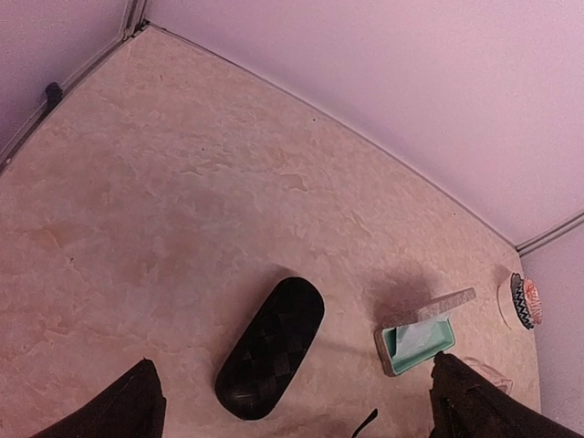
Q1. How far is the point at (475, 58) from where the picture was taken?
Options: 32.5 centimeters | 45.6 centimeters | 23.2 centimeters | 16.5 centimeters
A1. 45.6 centimeters

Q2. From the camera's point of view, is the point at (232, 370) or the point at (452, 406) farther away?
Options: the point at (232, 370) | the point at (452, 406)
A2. the point at (232, 370)

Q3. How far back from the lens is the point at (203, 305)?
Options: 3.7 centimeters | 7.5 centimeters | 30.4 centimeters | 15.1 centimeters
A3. 30.4 centimeters

